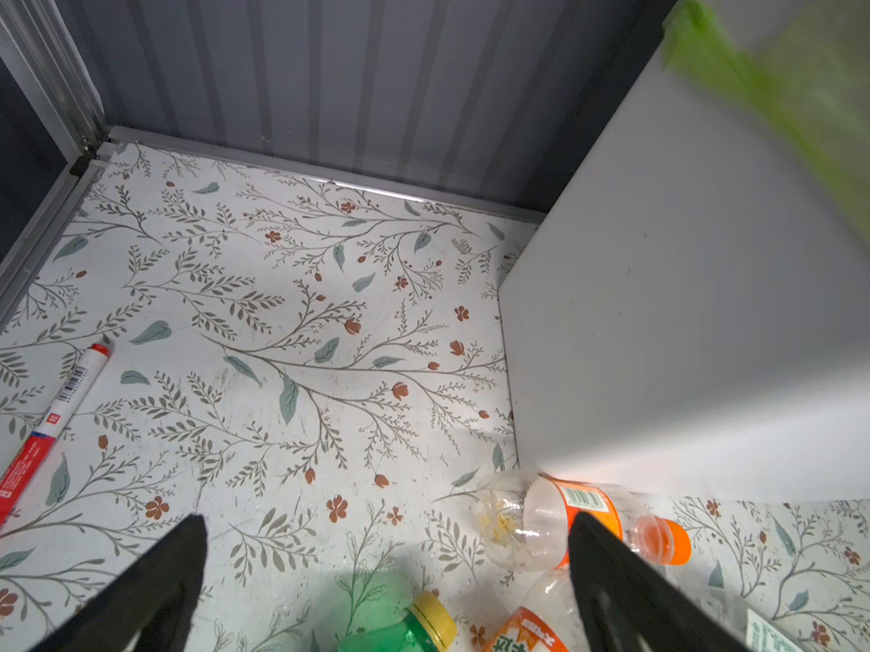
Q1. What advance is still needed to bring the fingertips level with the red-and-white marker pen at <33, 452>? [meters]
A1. 0.130 meters

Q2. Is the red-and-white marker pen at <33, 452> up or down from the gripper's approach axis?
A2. down

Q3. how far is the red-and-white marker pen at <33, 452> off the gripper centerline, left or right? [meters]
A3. left: 0.240 meters

